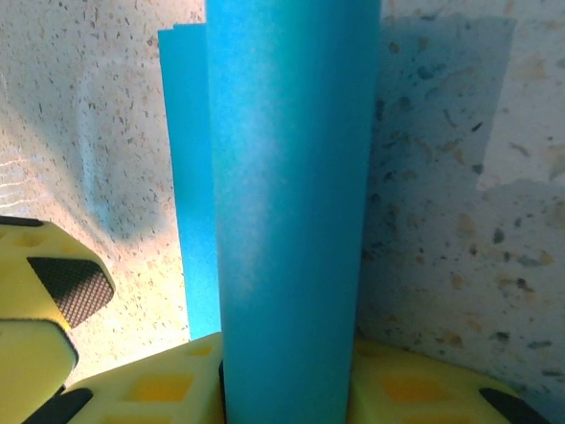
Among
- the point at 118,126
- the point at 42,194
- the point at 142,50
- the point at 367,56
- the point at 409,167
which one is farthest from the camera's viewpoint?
the point at 42,194

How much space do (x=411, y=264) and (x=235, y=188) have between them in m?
0.04

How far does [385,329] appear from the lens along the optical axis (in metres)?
0.08

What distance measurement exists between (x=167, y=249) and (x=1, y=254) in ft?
0.17

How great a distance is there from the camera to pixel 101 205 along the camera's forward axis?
170mm

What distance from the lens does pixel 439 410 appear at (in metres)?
0.06

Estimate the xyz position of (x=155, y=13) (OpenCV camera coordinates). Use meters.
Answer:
(-0.035, -0.055, 0.103)

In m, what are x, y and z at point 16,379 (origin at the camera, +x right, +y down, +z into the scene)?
(-0.059, 0.037, 0.082)

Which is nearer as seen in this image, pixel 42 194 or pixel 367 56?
pixel 367 56

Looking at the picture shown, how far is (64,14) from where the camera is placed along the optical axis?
14.1cm

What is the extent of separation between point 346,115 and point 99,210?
15.9 centimetres

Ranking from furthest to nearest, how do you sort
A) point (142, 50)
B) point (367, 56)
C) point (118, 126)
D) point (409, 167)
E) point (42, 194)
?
point (42, 194)
point (118, 126)
point (142, 50)
point (409, 167)
point (367, 56)

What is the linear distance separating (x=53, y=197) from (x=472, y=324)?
8.99 inches

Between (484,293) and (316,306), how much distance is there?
0.105 feet

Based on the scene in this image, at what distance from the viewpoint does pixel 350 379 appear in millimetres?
67

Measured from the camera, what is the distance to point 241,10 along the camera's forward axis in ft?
0.14

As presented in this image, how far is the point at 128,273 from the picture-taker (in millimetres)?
170

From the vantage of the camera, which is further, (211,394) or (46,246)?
(46,246)

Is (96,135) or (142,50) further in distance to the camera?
(96,135)

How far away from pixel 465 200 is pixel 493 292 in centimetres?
1.6

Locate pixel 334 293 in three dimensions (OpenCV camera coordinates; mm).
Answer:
(7, 11, 53)

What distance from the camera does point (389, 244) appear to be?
0.07 m

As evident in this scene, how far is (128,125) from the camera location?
131 millimetres
